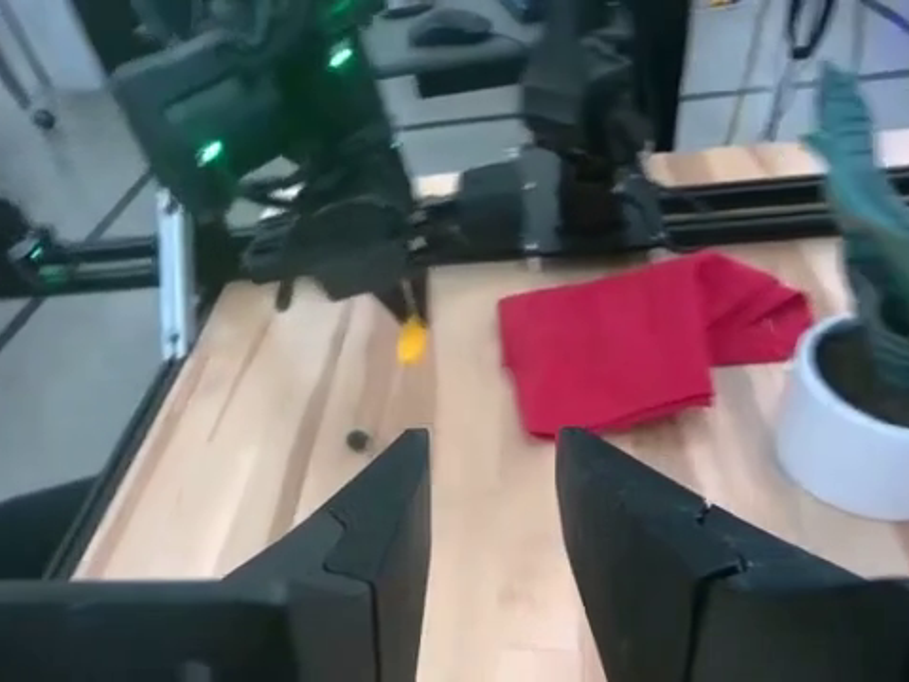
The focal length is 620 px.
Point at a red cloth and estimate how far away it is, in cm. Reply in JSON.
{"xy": [616, 341], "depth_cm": 44.7}
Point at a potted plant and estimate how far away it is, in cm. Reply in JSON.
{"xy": [902, 389], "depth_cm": 32.6}
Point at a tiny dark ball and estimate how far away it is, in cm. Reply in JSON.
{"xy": [360, 438], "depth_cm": 43.8}
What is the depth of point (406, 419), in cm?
45.3
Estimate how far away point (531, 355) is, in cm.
46.3
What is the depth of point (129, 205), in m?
2.75
